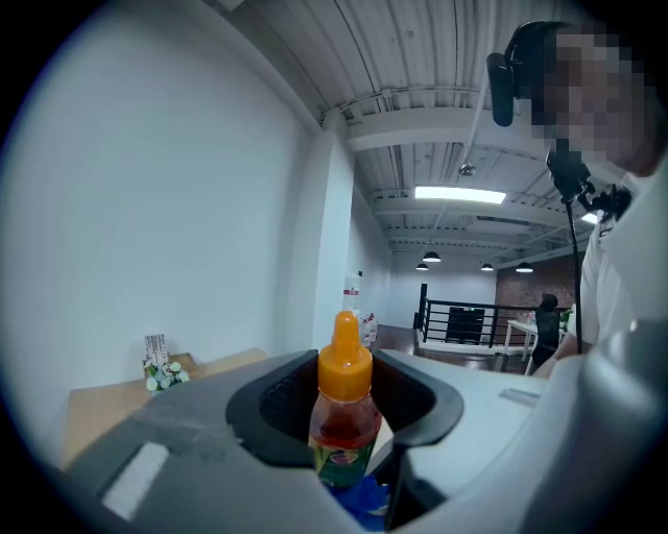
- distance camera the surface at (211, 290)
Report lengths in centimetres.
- The depth of the surface at (211, 290) is 64.7 cm.
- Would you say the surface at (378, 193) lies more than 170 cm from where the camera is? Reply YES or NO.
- YES.
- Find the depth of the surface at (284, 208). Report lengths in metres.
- Relative to the camera, the surface at (284, 208) sits at a depth of 1.065 m.
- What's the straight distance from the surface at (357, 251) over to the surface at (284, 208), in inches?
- The real-world distance between the surface at (357, 251) and the surface at (284, 208) is approximately 67.9 in.
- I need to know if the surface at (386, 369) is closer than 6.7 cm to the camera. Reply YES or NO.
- NO.
